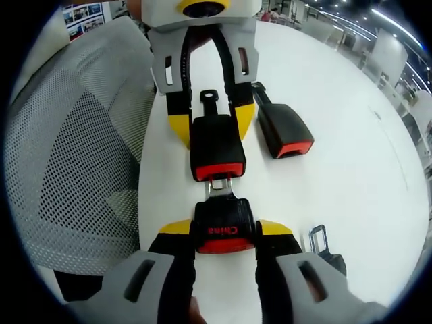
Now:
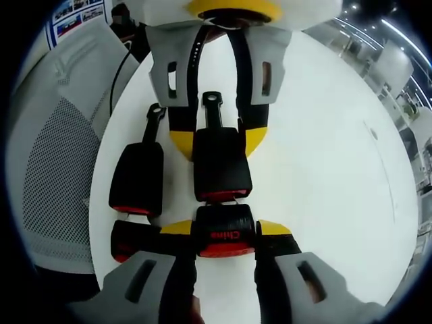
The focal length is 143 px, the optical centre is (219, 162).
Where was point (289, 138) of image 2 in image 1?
[314, 116]
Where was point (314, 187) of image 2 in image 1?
[340, 150]
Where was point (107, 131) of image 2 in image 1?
[153, 116]
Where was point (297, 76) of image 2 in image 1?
[306, 71]
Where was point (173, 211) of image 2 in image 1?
[246, 172]
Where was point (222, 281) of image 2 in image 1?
[298, 230]
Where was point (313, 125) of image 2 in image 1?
[327, 107]
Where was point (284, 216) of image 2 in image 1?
[326, 170]
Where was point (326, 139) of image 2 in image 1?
[339, 117]
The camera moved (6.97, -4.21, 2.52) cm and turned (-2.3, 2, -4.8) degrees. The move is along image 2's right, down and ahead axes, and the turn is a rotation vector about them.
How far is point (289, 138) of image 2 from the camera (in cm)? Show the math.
Match in image 1: (314, 116)
Lens distortion: too large to triangulate
Depth by eye ≈ 18.6 cm
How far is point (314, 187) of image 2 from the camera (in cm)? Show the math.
Match in image 1: (340, 150)
Lens distortion: too large to triangulate
Depth by eye ≈ 15.5 cm
